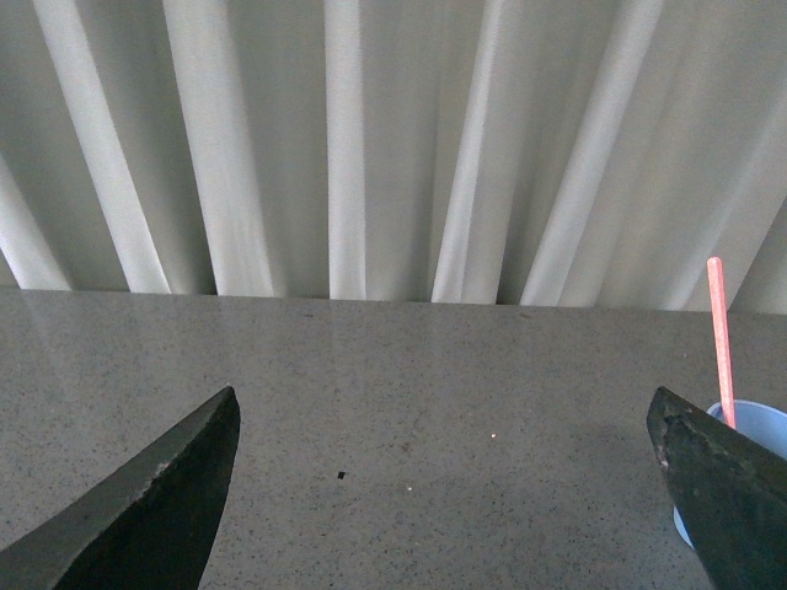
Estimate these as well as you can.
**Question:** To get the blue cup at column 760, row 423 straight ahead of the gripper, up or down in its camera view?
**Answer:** down

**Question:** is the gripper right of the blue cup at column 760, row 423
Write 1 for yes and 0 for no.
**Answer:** 0

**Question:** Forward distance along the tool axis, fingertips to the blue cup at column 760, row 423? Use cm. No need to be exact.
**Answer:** approx. 18 cm

